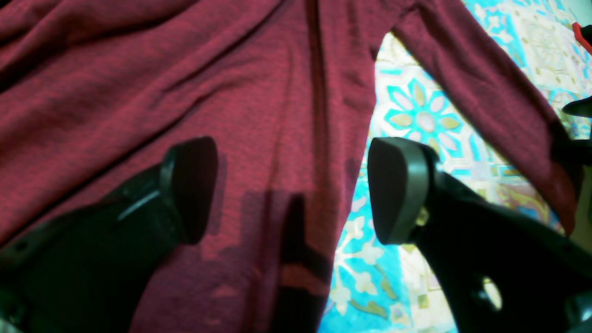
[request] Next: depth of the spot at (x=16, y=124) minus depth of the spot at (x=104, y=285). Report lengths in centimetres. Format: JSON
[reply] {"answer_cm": 5.3}
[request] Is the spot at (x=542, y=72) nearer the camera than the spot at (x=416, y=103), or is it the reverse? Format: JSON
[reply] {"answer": "spot at (x=416, y=103)"}
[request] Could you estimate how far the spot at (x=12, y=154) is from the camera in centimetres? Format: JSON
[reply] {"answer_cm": 11.5}
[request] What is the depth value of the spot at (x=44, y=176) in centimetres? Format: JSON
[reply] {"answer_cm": 11.4}
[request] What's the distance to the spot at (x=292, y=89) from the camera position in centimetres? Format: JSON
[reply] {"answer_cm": 15.9}
